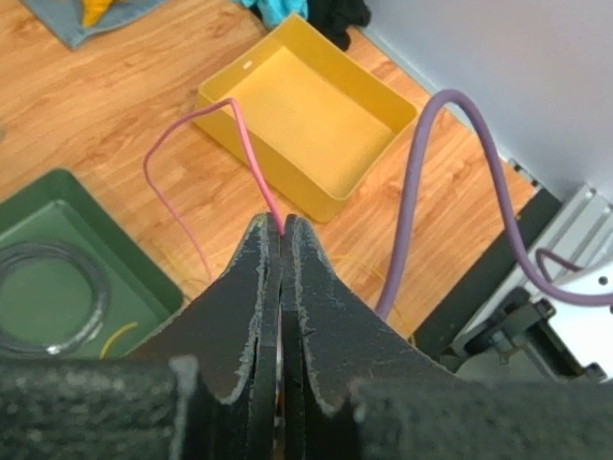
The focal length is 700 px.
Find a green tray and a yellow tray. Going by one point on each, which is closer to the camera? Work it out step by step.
Green tray: at (54, 212), depth: about 69.3 cm
Yellow tray: at (325, 115), depth: about 86.3 cm
Depths: 69.3 < 86.3
Answer: green tray
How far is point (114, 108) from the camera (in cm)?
78.6
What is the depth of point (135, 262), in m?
0.662
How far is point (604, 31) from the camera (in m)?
0.797
